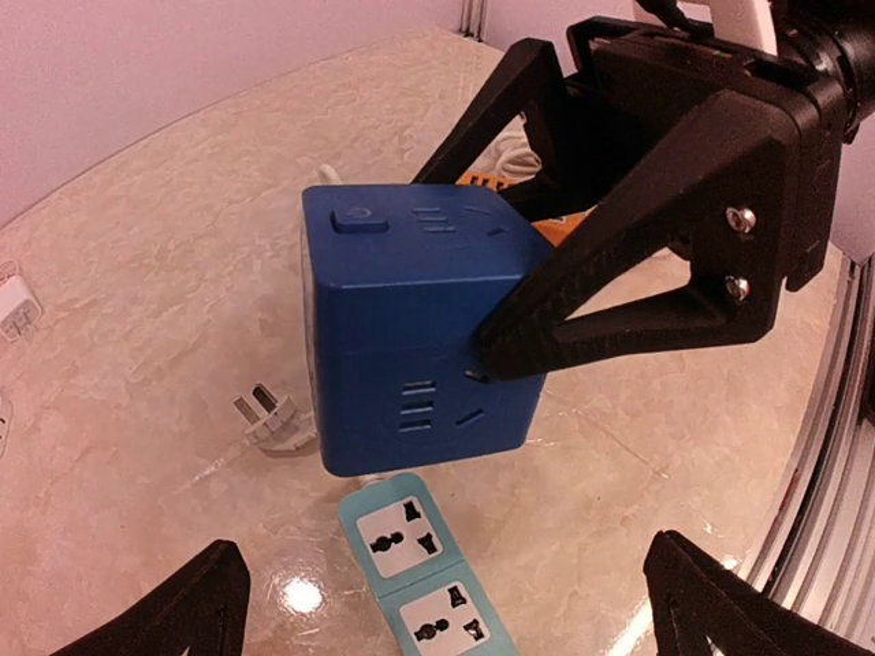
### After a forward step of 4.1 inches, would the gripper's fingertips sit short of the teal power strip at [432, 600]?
No

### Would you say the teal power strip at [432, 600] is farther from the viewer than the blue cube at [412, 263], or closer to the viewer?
Farther

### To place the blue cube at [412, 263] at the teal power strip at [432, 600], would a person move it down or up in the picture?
Down

